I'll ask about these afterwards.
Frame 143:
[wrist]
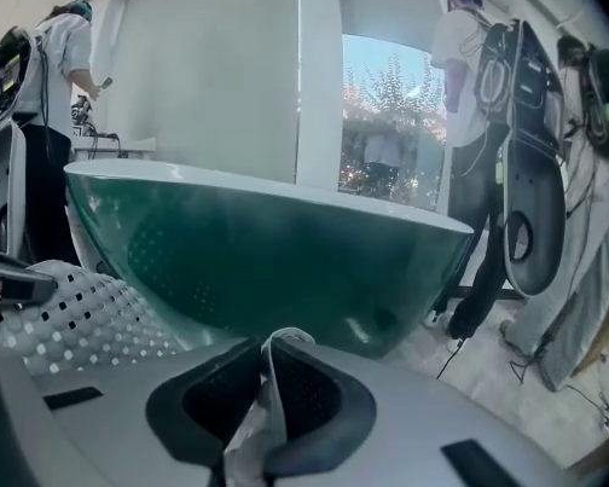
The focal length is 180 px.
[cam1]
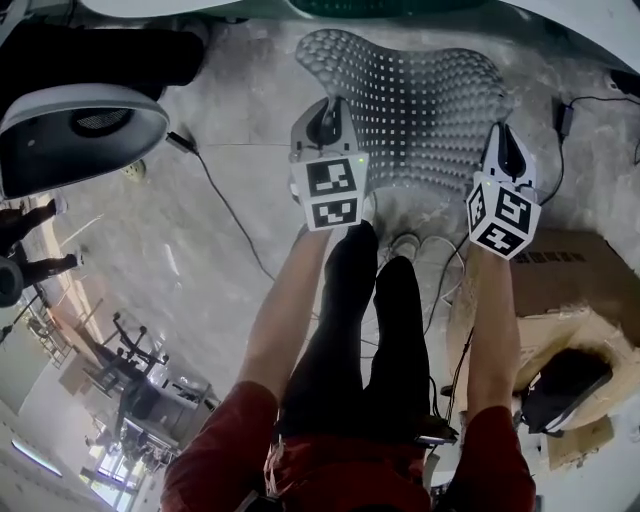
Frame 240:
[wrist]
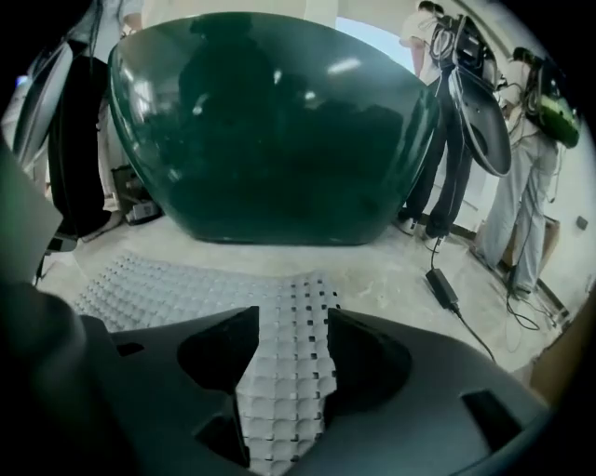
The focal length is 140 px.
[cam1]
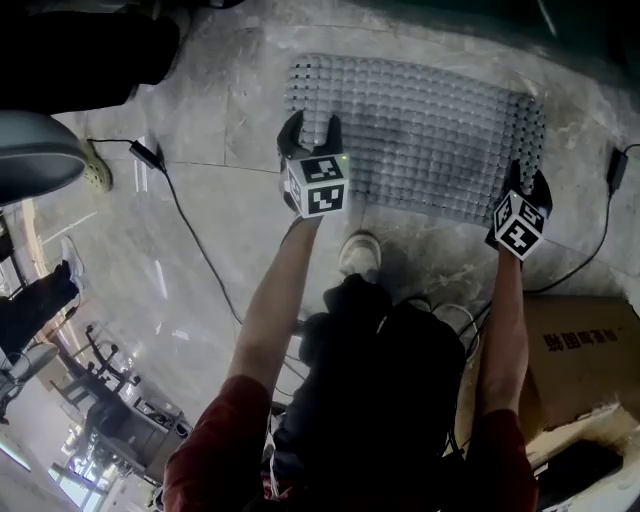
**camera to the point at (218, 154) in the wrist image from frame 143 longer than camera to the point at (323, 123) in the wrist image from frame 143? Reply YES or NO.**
YES.

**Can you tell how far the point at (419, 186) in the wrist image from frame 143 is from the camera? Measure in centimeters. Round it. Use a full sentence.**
The camera sees the point at (419, 186) in the wrist image from frame 143 at a depth of 118cm.

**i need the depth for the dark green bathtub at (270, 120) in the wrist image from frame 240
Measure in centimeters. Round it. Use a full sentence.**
The dark green bathtub at (270, 120) in the wrist image from frame 240 has a depth from the camera of 19cm.

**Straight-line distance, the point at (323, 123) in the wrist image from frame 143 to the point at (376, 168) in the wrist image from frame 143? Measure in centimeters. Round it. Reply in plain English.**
Straight-line distance, the point at (323, 123) in the wrist image from frame 143 to the point at (376, 168) in the wrist image from frame 143: 52cm.

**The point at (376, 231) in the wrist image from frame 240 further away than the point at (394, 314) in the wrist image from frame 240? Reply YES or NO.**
YES.

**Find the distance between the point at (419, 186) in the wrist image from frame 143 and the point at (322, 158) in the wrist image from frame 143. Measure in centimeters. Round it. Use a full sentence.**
The distance of the point at (419, 186) in the wrist image from frame 143 from the point at (322, 158) in the wrist image from frame 143 is about 80cm.

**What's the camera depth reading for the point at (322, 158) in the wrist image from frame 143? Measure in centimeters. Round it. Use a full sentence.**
The picture puts the point at (322, 158) in the wrist image from frame 143 at a depth of 82cm.

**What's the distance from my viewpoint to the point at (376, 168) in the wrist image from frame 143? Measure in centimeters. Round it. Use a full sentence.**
The camera depth at the point at (376, 168) in the wrist image from frame 143 is 113cm.

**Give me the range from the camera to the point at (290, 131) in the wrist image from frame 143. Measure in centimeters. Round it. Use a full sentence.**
As far as I can tell, the point at (290, 131) in the wrist image from frame 143 is 89cm from the camera.

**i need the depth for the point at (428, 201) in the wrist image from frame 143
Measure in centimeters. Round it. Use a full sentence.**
The distance from the camera to the point at (428, 201) in the wrist image from frame 143 is 121cm.

